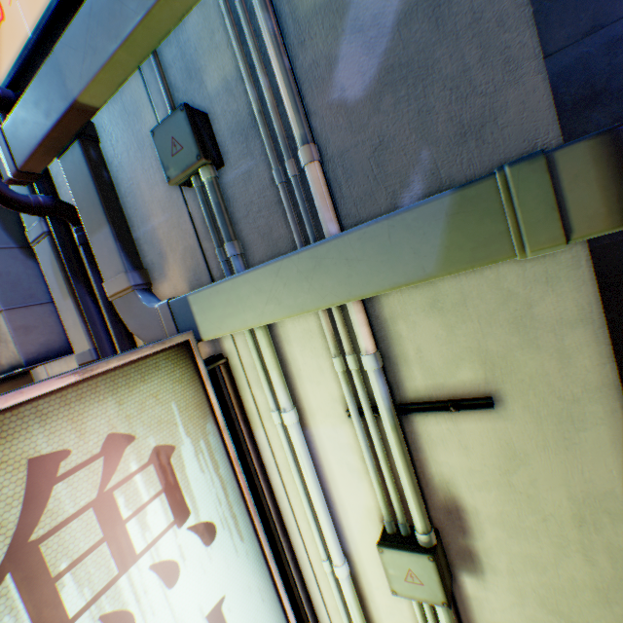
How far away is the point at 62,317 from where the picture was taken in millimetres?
2693

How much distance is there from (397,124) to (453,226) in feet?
1.80

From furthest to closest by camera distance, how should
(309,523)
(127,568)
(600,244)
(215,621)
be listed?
(600,244) → (309,523) → (215,621) → (127,568)

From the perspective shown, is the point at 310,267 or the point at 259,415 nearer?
the point at 310,267

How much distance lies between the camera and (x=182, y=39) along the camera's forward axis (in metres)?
1.71

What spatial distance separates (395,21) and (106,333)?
8.62 ft

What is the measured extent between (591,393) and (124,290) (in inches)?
99.9

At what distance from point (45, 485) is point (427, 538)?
1682 millimetres

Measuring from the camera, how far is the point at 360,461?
5.87 feet

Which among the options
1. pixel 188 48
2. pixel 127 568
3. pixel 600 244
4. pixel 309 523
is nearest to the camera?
pixel 127 568

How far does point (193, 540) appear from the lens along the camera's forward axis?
152 cm

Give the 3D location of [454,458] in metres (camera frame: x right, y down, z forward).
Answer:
(0.70, 0.73, 1.53)

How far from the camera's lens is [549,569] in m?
1.44

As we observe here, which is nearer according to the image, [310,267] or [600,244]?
[310,267]

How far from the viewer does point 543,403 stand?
1305mm

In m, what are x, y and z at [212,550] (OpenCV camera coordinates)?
(-0.51, 1.22, 1.59)

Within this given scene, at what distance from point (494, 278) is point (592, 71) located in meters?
3.08

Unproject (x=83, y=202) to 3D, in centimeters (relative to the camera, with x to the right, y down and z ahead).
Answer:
(-153, -73, 208)

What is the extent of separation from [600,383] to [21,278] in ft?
12.6

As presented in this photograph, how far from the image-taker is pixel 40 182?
2299mm

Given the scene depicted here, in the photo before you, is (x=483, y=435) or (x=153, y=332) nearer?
(x=483, y=435)

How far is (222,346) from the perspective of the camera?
82.4 inches

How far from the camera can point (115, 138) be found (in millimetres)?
2119
